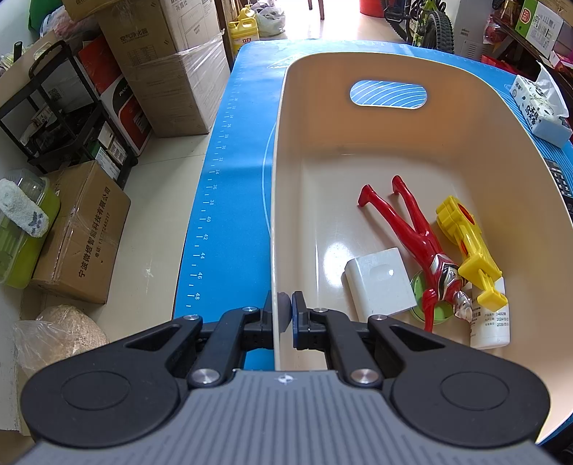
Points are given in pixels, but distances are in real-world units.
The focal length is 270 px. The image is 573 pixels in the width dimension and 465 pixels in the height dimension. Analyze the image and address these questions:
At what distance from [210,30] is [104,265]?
0.902 meters

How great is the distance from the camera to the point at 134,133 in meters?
0.881

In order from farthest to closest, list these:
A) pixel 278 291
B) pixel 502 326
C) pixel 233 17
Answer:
pixel 233 17 → pixel 502 326 → pixel 278 291

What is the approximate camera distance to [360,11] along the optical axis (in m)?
1.535

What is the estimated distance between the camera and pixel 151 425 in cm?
3.8

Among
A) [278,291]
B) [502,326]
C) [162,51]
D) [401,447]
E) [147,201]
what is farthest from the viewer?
[147,201]

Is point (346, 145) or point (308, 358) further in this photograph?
point (346, 145)

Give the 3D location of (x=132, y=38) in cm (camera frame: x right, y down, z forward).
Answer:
(-46.3, -58.3, 55.6)

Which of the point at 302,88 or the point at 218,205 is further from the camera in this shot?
the point at 218,205

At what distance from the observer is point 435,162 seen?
0.260 meters

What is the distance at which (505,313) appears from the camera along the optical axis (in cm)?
15.8

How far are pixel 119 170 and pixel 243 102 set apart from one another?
745 mm

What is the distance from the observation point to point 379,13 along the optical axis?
1456 millimetres

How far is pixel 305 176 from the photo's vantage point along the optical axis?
26.0cm

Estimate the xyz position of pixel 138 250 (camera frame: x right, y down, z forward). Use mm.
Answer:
(-460, 56, 752)

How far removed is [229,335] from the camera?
8.0cm

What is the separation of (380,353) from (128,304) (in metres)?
0.794

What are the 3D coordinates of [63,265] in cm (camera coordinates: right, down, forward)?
(-56.6, 8.5, 51.1)

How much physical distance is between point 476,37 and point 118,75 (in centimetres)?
165.0

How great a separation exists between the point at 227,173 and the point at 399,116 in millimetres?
190

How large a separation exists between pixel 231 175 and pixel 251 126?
0.261 feet

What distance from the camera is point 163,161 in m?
0.913

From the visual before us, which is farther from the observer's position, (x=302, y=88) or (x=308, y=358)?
(x=302, y=88)
